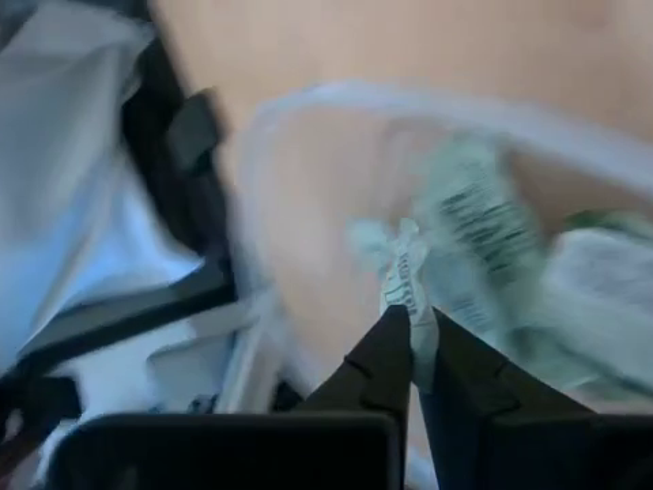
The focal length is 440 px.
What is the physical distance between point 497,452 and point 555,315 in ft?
0.221

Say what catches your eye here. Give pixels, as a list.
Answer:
- clear tub (338, 101)

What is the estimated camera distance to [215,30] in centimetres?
20.5

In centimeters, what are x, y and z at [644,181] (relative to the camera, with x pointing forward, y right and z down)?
(9.7, 7.5, -1.5)

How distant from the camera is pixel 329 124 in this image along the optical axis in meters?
0.170

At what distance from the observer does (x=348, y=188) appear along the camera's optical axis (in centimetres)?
17.5

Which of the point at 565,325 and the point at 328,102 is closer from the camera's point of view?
the point at 565,325

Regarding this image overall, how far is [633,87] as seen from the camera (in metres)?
0.093

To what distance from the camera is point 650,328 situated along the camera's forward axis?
9.5 centimetres

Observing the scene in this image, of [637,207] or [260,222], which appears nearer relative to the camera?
[637,207]

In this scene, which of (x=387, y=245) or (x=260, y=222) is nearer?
(x=387, y=245)

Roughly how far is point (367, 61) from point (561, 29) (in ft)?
0.208

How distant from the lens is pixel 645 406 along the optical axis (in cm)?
10.3

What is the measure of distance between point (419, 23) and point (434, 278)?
0.250 feet

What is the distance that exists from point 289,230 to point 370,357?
14.6cm

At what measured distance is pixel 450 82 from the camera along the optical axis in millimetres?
126

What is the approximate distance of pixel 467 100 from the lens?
12.4 cm

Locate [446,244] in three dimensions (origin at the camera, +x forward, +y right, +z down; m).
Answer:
(0.131, 0.037, 0.000)
